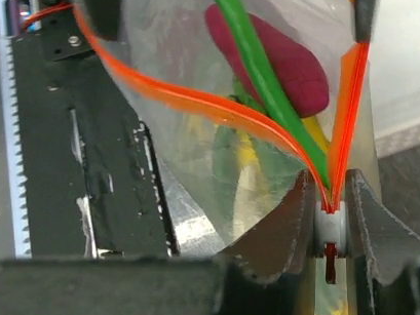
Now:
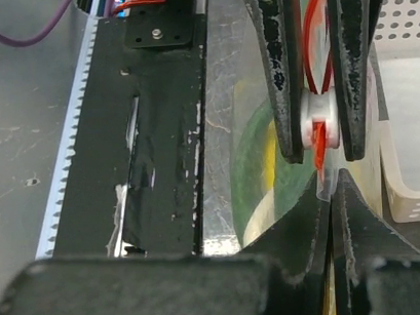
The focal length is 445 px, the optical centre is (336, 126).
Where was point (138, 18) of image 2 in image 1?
[50, 29]
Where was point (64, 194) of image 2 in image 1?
[27, 220]
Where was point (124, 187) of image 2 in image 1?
[85, 199]
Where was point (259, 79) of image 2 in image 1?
[189, 63]
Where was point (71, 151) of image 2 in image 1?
[22, 177]
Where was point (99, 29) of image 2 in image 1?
[13, 49]
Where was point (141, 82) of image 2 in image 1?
[72, 93]
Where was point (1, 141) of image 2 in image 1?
out of view
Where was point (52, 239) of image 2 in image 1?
hidden
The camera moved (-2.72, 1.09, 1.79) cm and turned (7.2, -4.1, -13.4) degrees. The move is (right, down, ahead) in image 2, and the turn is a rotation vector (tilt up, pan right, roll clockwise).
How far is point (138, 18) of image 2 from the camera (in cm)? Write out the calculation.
In image 1: (50, 29)
Lens distortion: small
Without the rotation = (50, 29) rotated by (-7.2, 4.1, 13.4) degrees = (121, 33)
Parallax in x = 121 - 138 = -17 px
Pixels from centre = 121 - 336 = -215 px
Depth = (focal length × move right - pixels from centre × move ahead) / parallax = (445 × (-2.72) - (-215) × 1.79) / (-17) = (-1210.4 - (-384.85)) / (-17) = -825.55 / (-17) = 48.6 cm
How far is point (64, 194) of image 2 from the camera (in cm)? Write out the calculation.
In image 1: (27, 220)
Lens distortion: too large to triangulate
Depth by eye ≈ 38.2 cm
